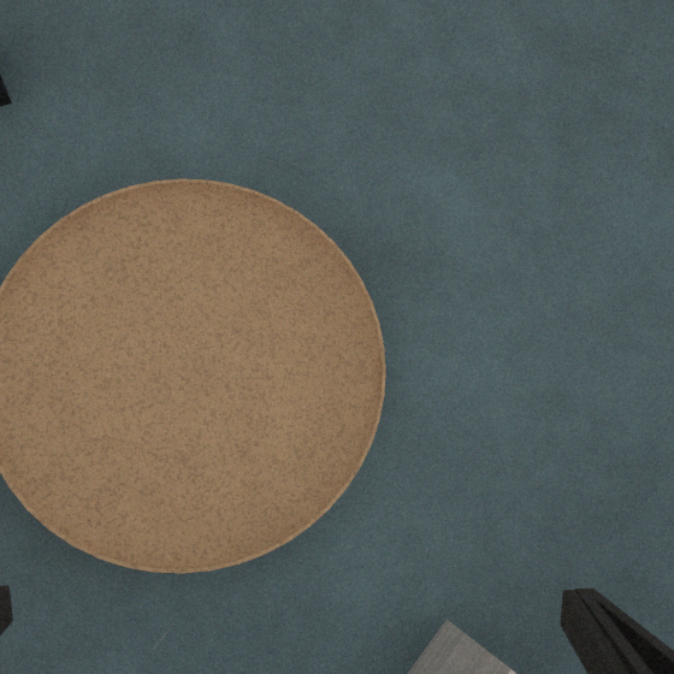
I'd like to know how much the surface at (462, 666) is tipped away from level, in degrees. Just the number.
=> 90
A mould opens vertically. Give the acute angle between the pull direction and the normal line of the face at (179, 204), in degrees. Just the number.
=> 26
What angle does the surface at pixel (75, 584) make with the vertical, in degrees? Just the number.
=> 90
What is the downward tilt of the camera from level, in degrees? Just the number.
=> 75
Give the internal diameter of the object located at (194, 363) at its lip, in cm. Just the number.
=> 15.6
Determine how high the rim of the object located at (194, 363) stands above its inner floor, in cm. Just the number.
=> 1.3
